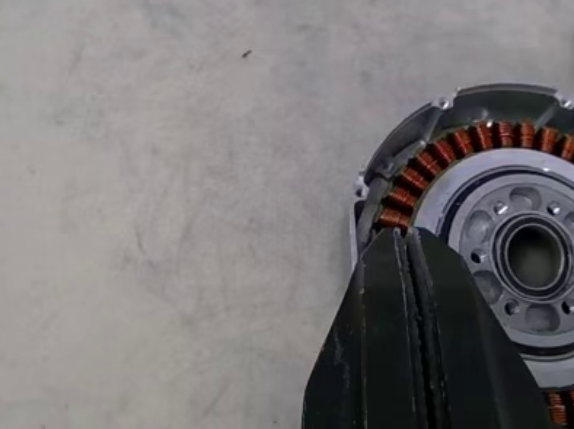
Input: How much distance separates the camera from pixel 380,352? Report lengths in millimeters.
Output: 69 mm
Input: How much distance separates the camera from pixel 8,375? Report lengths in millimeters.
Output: 124 mm
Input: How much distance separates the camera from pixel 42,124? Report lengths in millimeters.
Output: 143 mm
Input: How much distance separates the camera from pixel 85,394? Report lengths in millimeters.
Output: 124 mm
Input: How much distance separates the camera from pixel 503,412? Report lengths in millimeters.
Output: 62 mm
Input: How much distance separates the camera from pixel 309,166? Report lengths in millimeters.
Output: 144 mm
